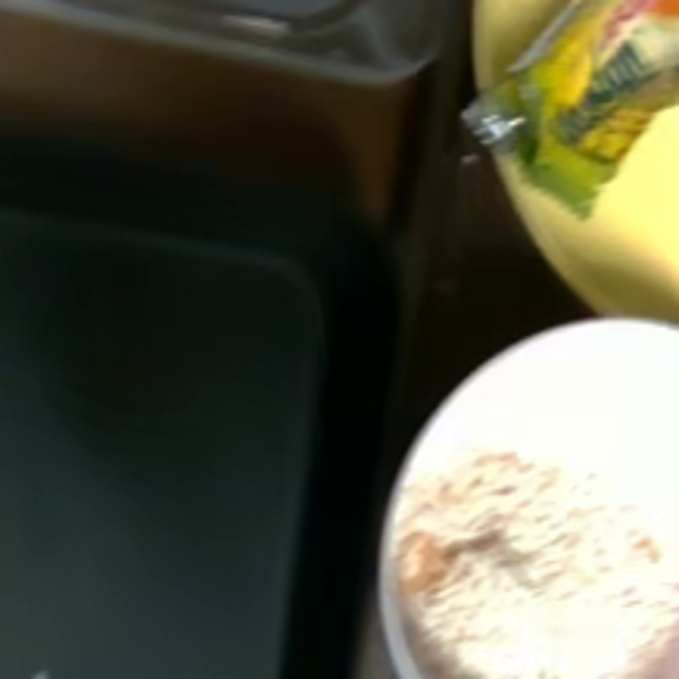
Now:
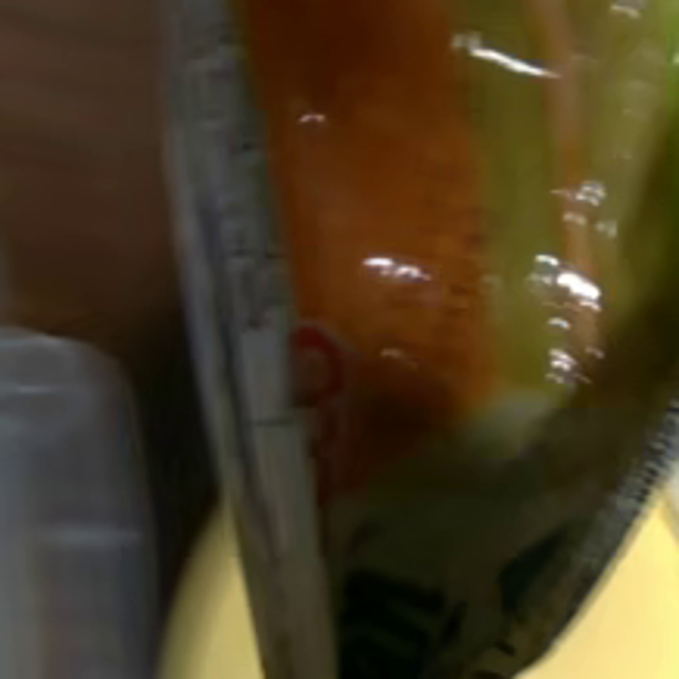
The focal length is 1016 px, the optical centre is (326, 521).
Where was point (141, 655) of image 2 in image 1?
out of view
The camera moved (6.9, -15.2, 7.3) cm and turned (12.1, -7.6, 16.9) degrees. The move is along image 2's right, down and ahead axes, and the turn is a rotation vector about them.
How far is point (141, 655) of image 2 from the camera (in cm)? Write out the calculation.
Same point in image 1: out of view, so can't triangulate
Depth: about 22.3 cm
